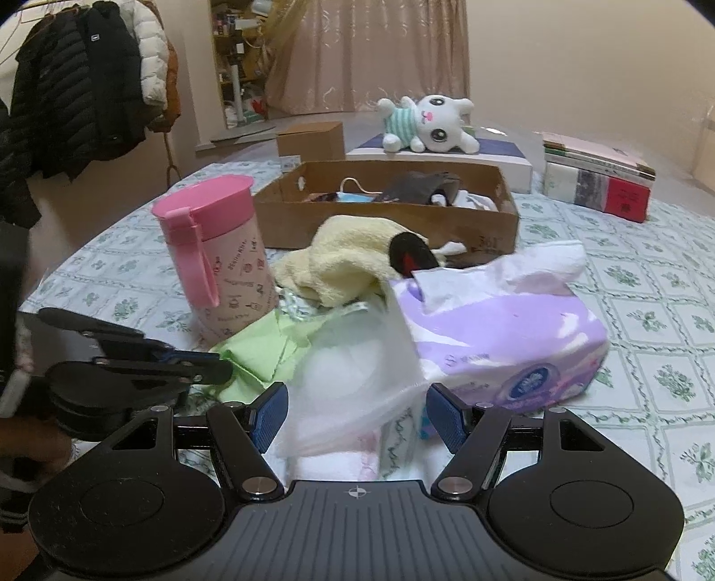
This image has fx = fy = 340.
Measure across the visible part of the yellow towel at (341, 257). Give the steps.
Real size ≈ 13.9 cm
Endpoints: (283, 286), (405, 227)
Size in pixels = √((405 - 283)² + (286 - 227)²) = 136 px
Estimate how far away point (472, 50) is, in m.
1.003
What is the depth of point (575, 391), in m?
0.192
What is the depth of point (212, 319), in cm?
27.1
